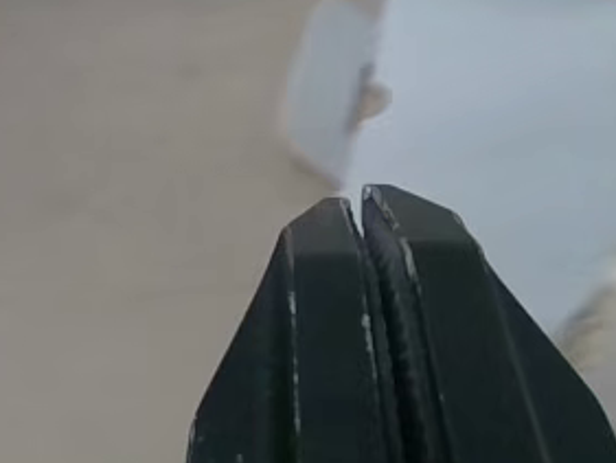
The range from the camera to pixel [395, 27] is 27.3 centimetres.
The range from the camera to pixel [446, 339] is 6.9 centimetres.
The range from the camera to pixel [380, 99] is 25.2 centimetres.
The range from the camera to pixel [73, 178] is 23.3 centimetres.
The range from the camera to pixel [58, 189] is 23.1 centimetres.
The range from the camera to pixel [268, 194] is 23.0 centimetres.
